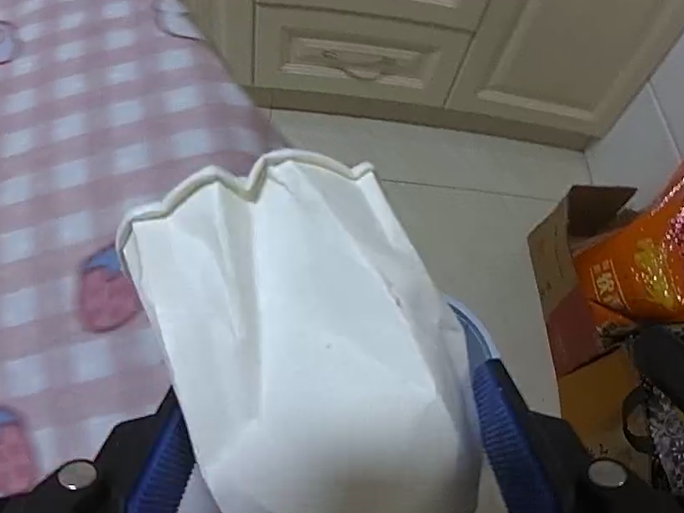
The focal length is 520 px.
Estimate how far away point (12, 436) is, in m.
0.13
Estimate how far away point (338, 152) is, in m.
1.07
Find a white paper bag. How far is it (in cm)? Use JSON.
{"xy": [313, 348], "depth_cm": 10.0}
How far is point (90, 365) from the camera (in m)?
0.14
